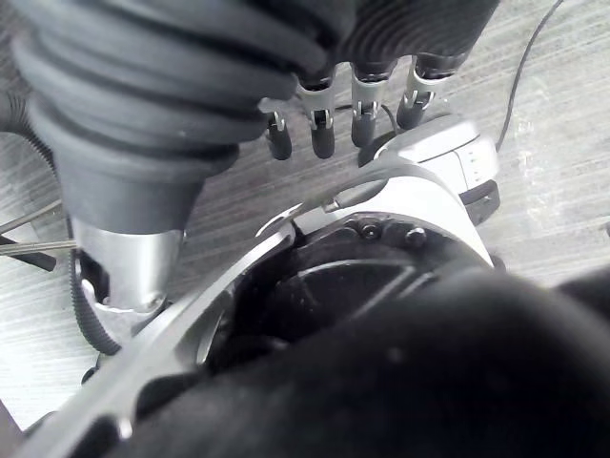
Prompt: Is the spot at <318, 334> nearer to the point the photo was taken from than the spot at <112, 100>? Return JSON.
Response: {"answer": false}

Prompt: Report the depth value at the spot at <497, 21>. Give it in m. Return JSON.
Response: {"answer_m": 0.518}

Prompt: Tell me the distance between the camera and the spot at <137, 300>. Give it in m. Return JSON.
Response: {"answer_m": 0.150}

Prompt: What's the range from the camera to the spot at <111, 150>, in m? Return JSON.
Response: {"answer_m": 0.087}

